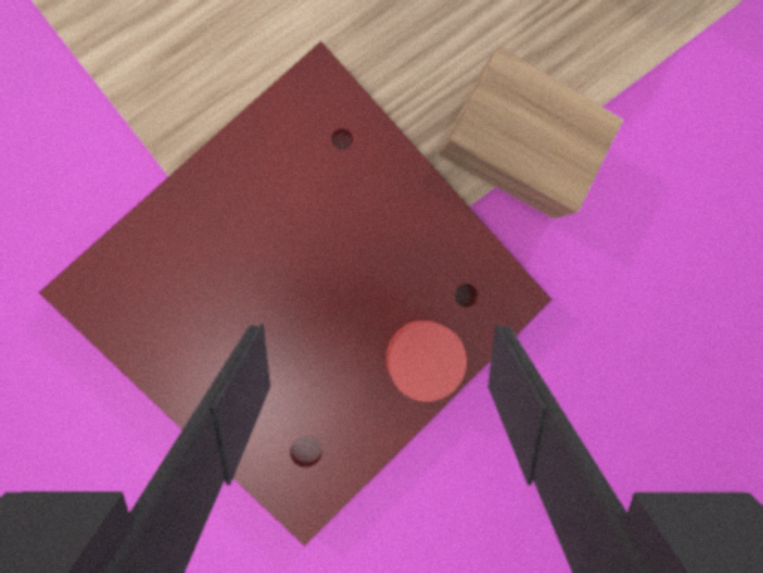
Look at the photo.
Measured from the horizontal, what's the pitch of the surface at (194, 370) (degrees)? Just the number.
0

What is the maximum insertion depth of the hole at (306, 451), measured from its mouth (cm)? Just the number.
0.5

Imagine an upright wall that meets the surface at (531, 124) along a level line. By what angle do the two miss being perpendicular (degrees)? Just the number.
0

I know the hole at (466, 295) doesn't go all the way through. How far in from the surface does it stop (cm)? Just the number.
0.7

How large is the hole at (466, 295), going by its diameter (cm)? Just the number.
0.9

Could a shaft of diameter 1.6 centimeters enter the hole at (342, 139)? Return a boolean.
false

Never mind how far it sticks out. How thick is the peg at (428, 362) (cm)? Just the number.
2.8

